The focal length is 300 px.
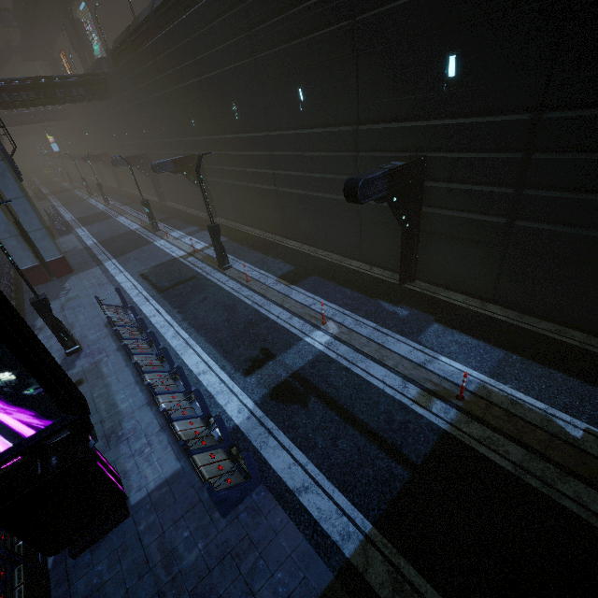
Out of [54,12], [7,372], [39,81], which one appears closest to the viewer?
[7,372]

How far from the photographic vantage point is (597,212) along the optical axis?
7.67 m

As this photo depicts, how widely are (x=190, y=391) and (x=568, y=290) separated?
11820 millimetres

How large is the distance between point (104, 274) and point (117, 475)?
1485 centimetres

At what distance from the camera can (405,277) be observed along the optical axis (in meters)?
12.5

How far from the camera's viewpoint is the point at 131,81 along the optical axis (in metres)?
26.0

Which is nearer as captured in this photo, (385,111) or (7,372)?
(7,372)

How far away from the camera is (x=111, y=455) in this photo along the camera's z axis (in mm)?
7754

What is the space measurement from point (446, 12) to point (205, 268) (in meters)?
14.0

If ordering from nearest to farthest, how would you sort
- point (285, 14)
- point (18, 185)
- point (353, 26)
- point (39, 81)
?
point (353, 26) → point (285, 14) → point (18, 185) → point (39, 81)

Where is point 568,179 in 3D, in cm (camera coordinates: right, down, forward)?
(704, -311, 780)

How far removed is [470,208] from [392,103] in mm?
4585

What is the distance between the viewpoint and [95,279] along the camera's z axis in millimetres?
17438

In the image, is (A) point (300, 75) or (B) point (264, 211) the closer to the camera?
(A) point (300, 75)

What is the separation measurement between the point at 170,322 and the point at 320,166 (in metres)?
9.76

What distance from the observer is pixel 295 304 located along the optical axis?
41.0 feet

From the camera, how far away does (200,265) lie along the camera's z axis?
1716 cm

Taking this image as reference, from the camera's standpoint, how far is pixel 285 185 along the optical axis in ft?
54.3

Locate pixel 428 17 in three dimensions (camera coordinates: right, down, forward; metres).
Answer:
(3.68, -8.00, 8.49)

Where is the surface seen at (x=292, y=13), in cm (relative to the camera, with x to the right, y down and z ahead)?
(-24, -1107, 1159)

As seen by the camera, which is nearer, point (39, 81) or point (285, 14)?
point (285, 14)

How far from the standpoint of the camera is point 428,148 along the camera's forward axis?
10.1 metres

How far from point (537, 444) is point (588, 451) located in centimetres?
93
